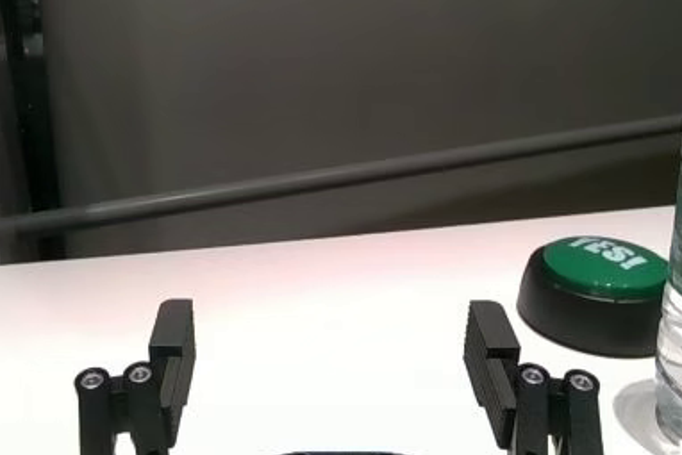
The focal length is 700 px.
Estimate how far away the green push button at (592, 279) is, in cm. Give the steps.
Physical span ≈ 6.3 cm
Endpoints: (581, 349), (600, 237)
Span in the image = √((600 - 581)² + (349 - 237)²) = 114 px
Depth = focal length × physical span / span in the image = 700 × 6.3 / 114 = 38.7 cm
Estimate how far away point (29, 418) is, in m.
0.34
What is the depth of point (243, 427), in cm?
32.6
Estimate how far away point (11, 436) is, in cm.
32.9
